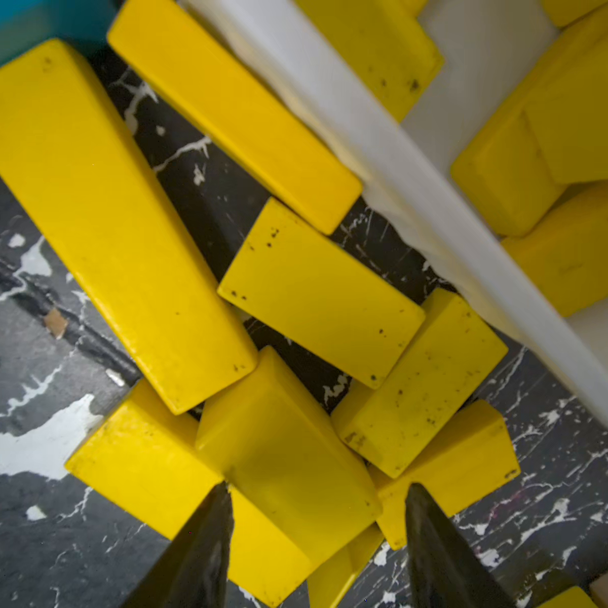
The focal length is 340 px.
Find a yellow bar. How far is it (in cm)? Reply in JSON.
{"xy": [38, 115], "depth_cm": 7.9}
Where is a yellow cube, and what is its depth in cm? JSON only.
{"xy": [356, 324], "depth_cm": 10.6}
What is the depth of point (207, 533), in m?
0.070
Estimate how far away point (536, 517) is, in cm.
16.4
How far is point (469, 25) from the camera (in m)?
0.102
